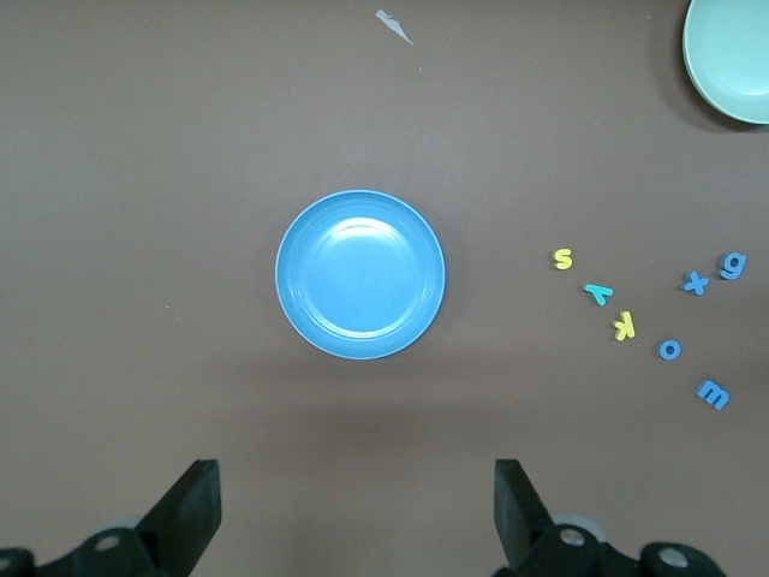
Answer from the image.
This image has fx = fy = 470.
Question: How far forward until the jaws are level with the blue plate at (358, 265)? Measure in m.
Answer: 0.402 meters.

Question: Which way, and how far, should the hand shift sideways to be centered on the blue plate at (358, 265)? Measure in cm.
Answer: 2.6 centimeters to the left.

